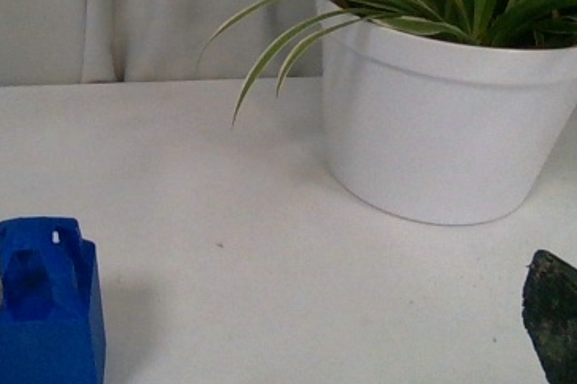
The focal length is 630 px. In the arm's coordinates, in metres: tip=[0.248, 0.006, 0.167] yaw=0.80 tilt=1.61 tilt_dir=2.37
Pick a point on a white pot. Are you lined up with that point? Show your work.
White pot: at (451, 117)
Going straight down, the gripper lands: below the image
Error right in the image ~ 0.134 m
Error up in the image ~ 0.237 m
Image right, in the arm's axes = (cos(yaw), sin(yaw)) = (cos(0.80), sin(0.80)) = (0.697, 0.717)
Image up, in the arm's axes = (-sin(yaw), cos(yaw)) = (-0.717, 0.697)
Move = error right * image right + error up * image up = 0.134 * (0.697, 0.717) + 0.237 * (-0.717, 0.697) = (-0.077, 0.261) m
New position = tip + move = (0.248, 0.006) + (-0.077, 0.261) = (0.171, 0.267) m
Length of the move = sqrt((-0.077)**2 + 0.261**2) = 0.272 m
Lined up (within 0.02 m)? 0.272 >= 0.02, so no
